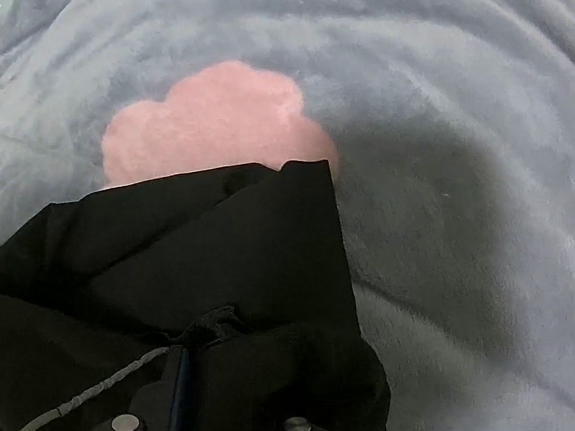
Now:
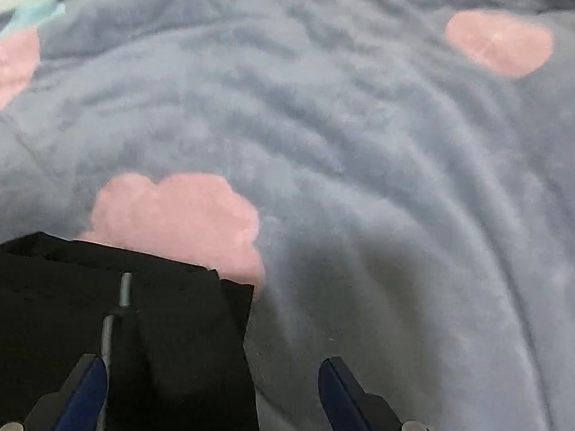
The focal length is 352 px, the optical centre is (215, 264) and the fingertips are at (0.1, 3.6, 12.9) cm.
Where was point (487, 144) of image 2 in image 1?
out of view
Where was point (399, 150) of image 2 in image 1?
out of view
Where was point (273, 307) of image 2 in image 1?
[360, 180]
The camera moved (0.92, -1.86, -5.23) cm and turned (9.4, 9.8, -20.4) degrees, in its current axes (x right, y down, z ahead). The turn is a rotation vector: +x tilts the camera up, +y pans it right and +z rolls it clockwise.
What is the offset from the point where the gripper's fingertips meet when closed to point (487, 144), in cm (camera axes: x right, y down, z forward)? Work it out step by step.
Same point in image 1: out of view, so can't triangulate
Depth by eye ≈ 20.1 cm
Right of the camera ≈ 21.3 cm
Down from the camera ≈ -9.4 cm
Offset = (right, down, depth) − fingertips = (21.3, -9.4, 20.1) − (0.1, 3.6, 12.9) = (21.2, -13.0, 7.2) cm
If I closed now, would that point be between the fingertips? no
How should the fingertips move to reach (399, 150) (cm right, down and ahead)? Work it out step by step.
Same point in image 1: out of view, so can't triangulate
Depth by eye ≈ 22.1 cm
Right of the camera ≈ 13.4 cm
Down from the camera ≈ -8.4 cm
Offset = (right, down, depth) − fingertips = (13.4, -8.4, 22.1) − (0.1, 3.6, 12.9) = (13.3, -12.0, 9.2) cm
If I closed now, would that point be between the fingertips? no
